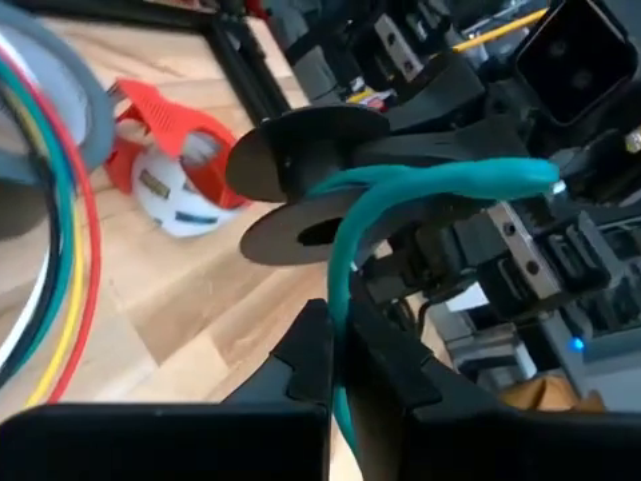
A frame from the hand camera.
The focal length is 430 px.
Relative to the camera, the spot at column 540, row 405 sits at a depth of 137.2 cm.
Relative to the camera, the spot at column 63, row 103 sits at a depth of 22.2 cm.
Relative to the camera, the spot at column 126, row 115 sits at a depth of 31.6 cm.
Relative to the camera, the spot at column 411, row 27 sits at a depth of 23.6 cm.
